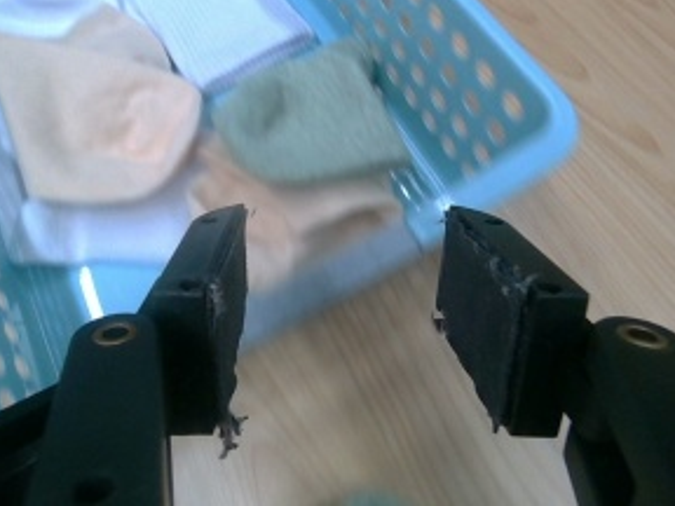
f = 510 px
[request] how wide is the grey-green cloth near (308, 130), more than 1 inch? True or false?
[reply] true
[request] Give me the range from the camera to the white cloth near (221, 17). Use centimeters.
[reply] 27.1
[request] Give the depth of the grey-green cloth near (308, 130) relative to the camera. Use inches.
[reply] 8.3
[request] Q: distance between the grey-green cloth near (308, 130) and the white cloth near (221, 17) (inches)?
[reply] 4.0
